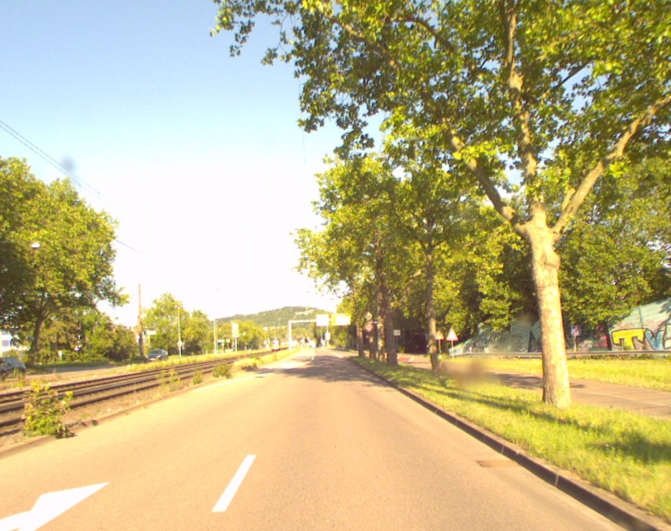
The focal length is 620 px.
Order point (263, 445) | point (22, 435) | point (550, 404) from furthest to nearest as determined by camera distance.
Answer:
point (550, 404) → point (22, 435) → point (263, 445)

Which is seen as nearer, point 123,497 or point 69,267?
point 123,497

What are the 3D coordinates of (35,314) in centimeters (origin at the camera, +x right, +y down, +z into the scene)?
(-2972, 481, 6061)

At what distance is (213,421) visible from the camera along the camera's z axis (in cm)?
1246

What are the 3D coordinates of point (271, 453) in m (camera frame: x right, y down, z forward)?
(-0.93, 2.64, 8.62)

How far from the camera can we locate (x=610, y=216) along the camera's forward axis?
15.6 meters

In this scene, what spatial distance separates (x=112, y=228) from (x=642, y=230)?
50661 mm

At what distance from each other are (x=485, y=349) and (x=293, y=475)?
2351 inches

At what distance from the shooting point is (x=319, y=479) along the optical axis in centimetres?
685

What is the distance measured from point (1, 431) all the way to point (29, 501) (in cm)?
698

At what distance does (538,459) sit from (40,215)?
5402 cm

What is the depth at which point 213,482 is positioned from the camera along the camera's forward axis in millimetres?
6766

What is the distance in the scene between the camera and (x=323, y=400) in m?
17.0

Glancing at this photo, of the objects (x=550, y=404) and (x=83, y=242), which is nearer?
(x=550, y=404)

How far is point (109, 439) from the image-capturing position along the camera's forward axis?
33.1 feet

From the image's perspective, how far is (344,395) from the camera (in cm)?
1844

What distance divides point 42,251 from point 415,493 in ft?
158

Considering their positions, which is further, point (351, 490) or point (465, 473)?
point (465, 473)

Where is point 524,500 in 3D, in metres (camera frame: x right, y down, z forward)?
(1.83, 2.25, 5.89)

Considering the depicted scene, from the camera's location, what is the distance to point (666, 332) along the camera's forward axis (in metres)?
47.2

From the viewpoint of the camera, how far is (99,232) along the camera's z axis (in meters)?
61.2

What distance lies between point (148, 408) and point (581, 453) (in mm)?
11226

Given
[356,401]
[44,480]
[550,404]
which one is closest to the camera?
[44,480]
